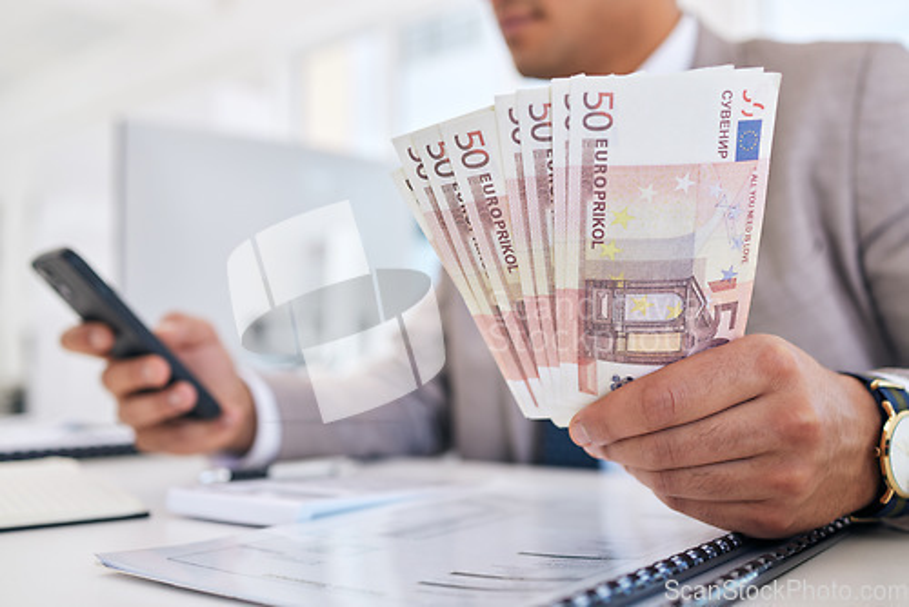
Operator: Is the white shirt cuff at [264, 429] or the black smartphone at [115, 317] the nearer one?
Robot: The black smartphone.
Operator: Estimate the physical length of the black smartphone at [115, 317] from the picture. In centimeters, please.
Robot: 13.7 centimeters.
Operator: How wide must the gripper open to fit around the white shirt cuff at [264, 429]? In centimeters, please.
Robot: 6.3 centimeters.
